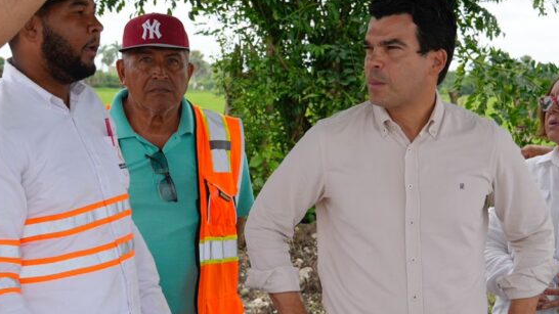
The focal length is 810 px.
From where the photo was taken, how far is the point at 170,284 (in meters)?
3.03

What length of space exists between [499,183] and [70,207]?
142 cm

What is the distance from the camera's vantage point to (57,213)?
212 centimetres

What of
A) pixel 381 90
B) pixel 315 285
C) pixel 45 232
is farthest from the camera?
pixel 315 285

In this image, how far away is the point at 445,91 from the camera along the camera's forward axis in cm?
670

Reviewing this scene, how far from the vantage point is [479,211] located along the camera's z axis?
8.74 feet

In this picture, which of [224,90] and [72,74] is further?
[224,90]

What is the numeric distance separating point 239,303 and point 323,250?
56 centimetres

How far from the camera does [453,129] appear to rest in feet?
8.91

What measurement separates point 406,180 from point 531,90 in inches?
147

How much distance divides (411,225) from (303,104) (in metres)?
3.78

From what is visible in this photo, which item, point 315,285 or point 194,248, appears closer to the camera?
point 194,248

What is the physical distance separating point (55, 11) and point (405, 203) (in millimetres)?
1222

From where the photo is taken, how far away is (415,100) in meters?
2.70

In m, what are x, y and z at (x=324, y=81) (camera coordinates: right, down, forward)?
(0.33, -0.56, 6.07)

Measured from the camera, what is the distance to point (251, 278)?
8.85 ft

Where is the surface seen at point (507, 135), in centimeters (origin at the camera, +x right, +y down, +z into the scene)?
(76, -7, 276)

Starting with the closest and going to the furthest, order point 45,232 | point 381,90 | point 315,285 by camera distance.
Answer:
1. point 45,232
2. point 381,90
3. point 315,285

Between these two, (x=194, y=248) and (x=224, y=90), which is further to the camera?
(x=224, y=90)

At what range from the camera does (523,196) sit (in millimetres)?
2737

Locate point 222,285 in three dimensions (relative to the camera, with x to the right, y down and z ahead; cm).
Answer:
(-21, 48, 303)

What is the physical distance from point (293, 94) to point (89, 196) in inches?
160

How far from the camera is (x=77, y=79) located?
236 cm
